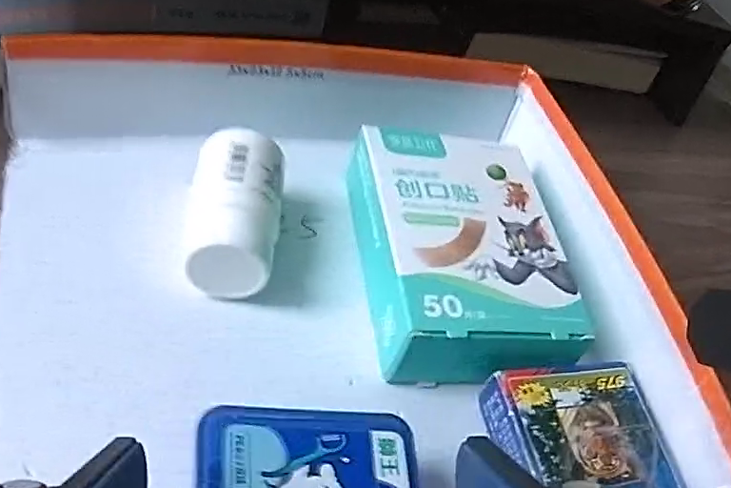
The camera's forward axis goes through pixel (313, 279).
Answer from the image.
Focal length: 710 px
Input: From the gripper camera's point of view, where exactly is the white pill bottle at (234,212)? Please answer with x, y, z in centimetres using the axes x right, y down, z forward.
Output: (-2.2, -2.5, 22.6)
